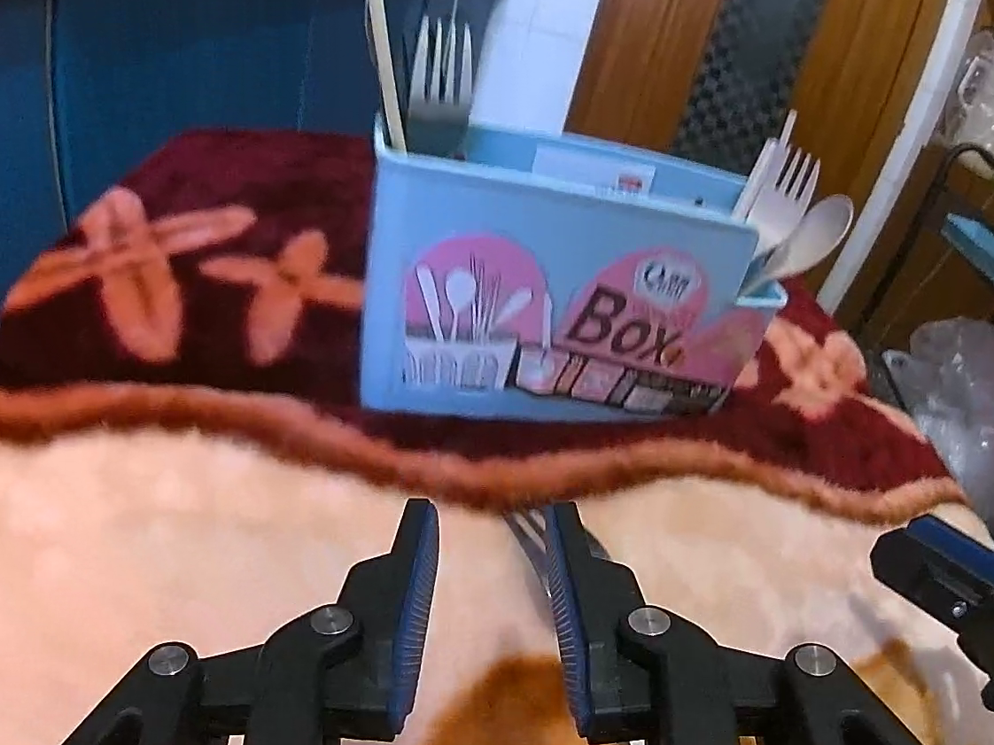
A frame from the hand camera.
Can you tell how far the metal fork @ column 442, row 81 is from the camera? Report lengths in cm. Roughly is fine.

18

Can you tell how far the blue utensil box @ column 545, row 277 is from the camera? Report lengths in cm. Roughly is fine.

19

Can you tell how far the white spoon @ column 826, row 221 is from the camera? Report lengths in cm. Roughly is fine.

23

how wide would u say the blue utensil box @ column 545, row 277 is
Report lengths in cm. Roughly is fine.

12

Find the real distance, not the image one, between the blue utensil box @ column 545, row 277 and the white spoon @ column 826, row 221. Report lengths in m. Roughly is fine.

0.16

